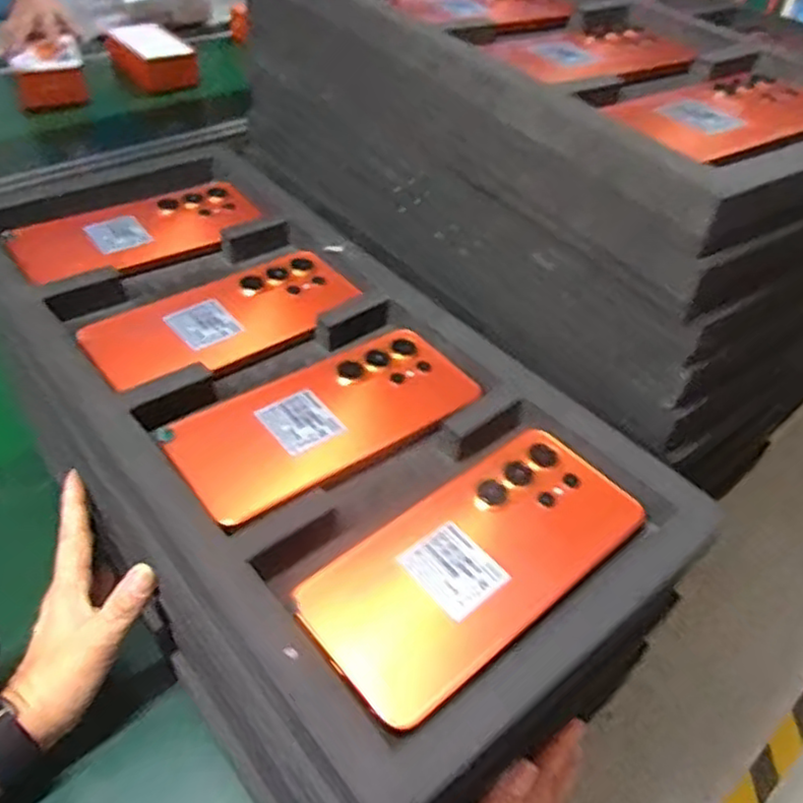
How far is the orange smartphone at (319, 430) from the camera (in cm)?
38.9
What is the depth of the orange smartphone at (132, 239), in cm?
49.9
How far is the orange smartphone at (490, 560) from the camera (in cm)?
32.8
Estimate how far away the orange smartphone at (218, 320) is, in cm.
44.2
